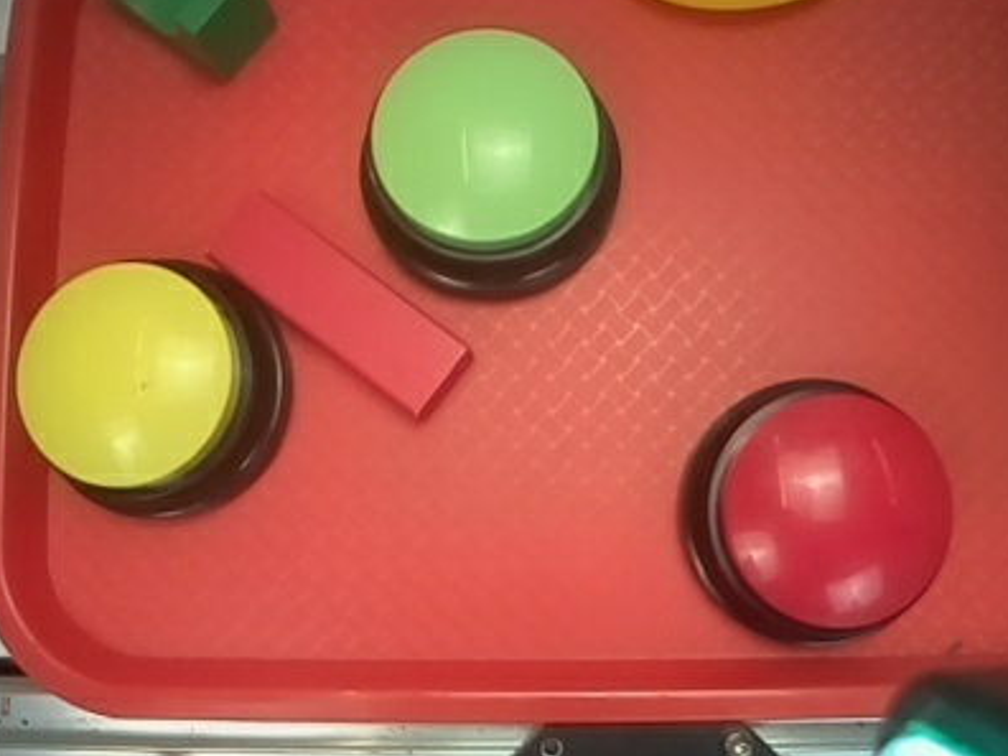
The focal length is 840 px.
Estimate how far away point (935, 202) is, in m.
0.29
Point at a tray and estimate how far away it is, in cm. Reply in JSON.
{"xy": [897, 182], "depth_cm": 29.3}
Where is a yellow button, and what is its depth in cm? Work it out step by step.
Position in the image: (126, 365)
Opposite edges: (127, 263), (127, 487)
Apparent span = 487 - 263 = 224 px
True span ≈ 7.0 cm
Depth = focal length × true span / apparent span = 840 × 7.0 / 224 = 26.2 cm
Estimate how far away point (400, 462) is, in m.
0.28
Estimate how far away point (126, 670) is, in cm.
27.4
